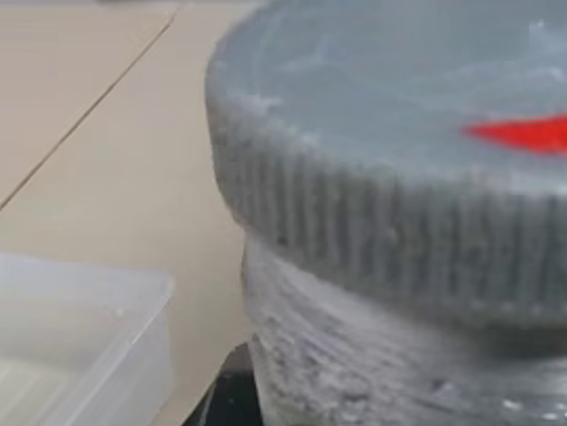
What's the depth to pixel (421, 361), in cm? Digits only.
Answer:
5.3
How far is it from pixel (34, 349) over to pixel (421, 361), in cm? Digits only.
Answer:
27.3
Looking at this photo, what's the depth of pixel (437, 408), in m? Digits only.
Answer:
0.053
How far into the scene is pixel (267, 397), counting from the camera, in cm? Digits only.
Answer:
6.5
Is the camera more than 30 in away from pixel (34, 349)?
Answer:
no
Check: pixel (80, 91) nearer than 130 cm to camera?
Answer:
yes
